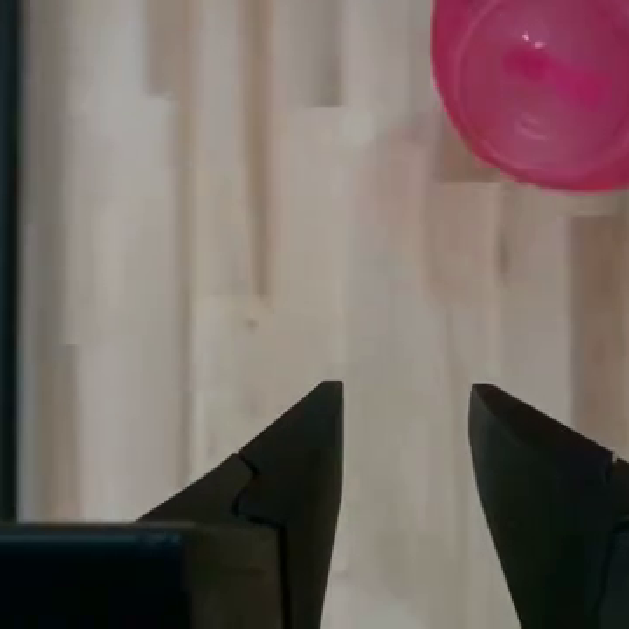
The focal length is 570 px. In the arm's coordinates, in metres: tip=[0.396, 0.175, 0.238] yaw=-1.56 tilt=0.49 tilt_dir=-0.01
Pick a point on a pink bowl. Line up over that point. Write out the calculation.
Pink bowl: pixel (617, 72)
Going straight down, the gripper lands at: (380, 409)
Gap right in the picture ≈ 0.105 m
Gap up in the picture ≈ 0.149 m
Picture right, in the arm's axes = (cos(yaw), sin(yaw)) = (cos(-1.56), sin(-1.56)) = (0.011, -1.000)
Picture up, in the arm's axes = (-sin(yaw), cos(yaw)) = (1.000, 0.011)
Move = gap right × picture right + gap up × picture up = 0.105 × (0.011, -1.000) + 0.149 × (1.000, 0.011) = (0.150, -0.103) m
Goal = tip + move = (0.396, 0.175) + (0.150, -0.103) = (0.546, 0.072) m
Length of the move = √(0.150² + (-0.103)²) = 0.182 m
Lined up to begin with (within 0.02 m)? 0.182 ≥ 0.02, so no
